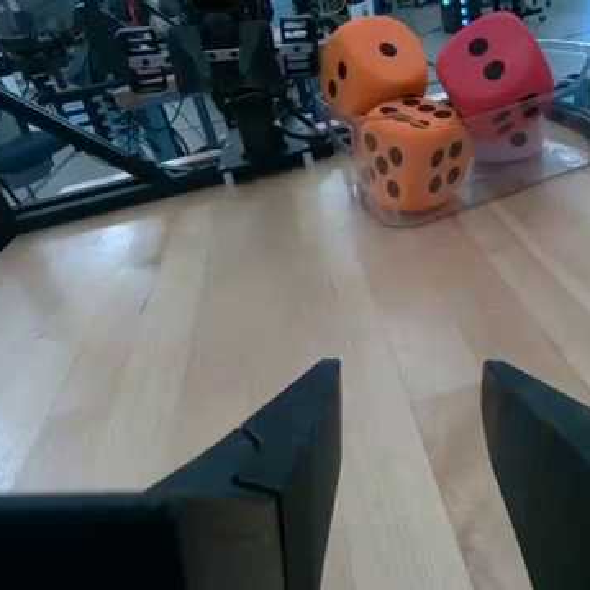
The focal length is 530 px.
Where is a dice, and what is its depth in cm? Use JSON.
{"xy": [372, 66], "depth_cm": 47.7}
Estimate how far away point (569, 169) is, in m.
0.518
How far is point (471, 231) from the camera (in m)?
0.458
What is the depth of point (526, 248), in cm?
41.5
